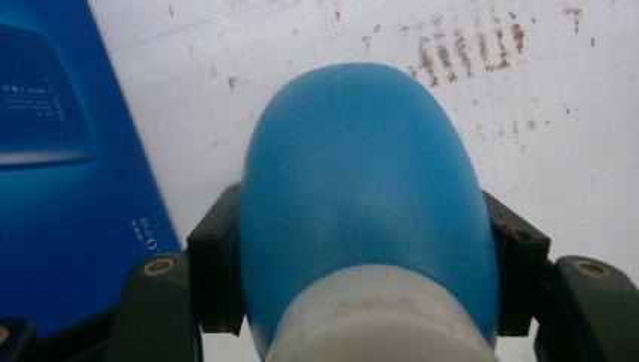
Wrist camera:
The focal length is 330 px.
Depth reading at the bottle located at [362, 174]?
~75 millimetres
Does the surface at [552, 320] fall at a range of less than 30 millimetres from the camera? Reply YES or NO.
NO
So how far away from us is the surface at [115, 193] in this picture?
~190 millimetres
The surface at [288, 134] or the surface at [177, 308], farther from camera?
The surface at [288, 134]
